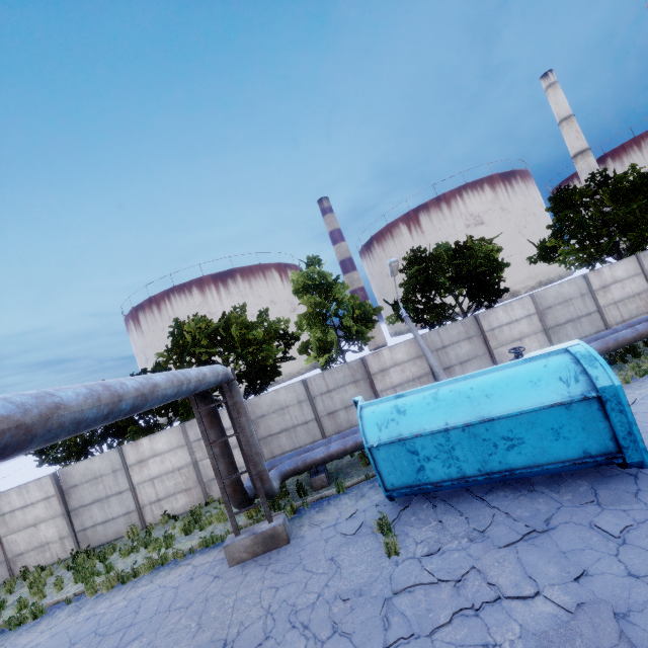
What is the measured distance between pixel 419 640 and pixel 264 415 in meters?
10.5

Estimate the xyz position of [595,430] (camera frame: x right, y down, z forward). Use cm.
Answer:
(560, 220, 667)

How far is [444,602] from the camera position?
213 inches

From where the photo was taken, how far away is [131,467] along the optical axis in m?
14.4

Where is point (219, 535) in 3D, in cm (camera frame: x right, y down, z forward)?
(-347, 699, 1073)

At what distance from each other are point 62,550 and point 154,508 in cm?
417

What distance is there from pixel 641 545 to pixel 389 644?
4.36 m

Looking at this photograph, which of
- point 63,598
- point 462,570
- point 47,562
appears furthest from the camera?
point 47,562

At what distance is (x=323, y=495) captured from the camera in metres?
10.9

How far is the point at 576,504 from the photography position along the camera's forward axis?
21.6ft

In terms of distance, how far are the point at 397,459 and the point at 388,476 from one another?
57 cm

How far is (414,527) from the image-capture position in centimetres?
774

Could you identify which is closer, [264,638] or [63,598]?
[264,638]

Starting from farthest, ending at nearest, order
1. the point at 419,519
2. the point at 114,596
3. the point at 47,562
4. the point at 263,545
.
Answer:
the point at 47,562 → the point at 114,596 → the point at 263,545 → the point at 419,519

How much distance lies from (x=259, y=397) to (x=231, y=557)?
6570 mm

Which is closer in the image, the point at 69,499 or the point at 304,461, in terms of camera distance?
the point at 304,461

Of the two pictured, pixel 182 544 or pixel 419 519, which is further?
pixel 182 544

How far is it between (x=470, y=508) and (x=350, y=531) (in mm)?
3029

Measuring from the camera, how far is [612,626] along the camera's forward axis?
164 inches

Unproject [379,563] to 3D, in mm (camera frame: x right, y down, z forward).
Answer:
(1184, 5136, 6949)

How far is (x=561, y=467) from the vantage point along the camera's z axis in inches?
272

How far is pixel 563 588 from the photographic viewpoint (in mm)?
4965

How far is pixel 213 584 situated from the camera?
8.39m
